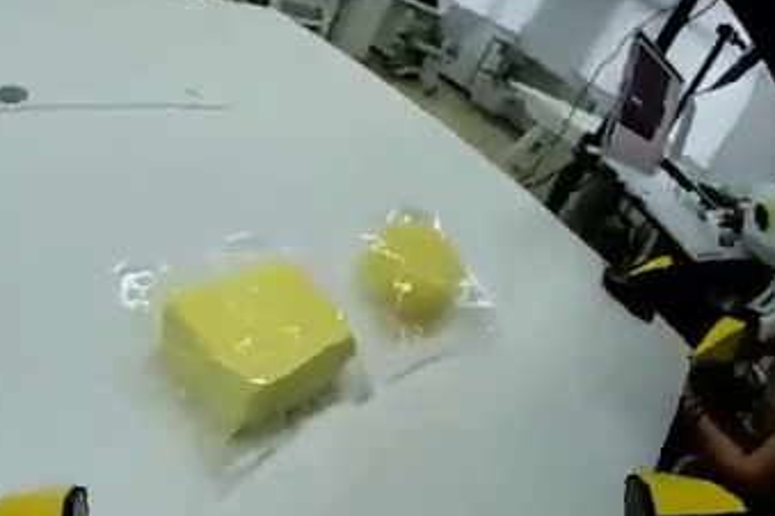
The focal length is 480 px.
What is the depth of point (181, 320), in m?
0.226
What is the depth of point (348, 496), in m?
0.229
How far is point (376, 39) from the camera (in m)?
4.291
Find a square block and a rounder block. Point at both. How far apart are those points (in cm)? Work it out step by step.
Square block: pixel (257, 341), depth ≈ 23.3 cm
Rounder block: pixel (408, 268), depth ≈ 34.5 cm
Gap in the image plane ≈ 9.2 cm
Depth gap = 34.5 - 23.3 = 11.2 cm
Distance = sqrt(gap in the image plane^2 + depth gap^2) = sqrt(9.2^2 + 11.2^2) = 14.5 cm
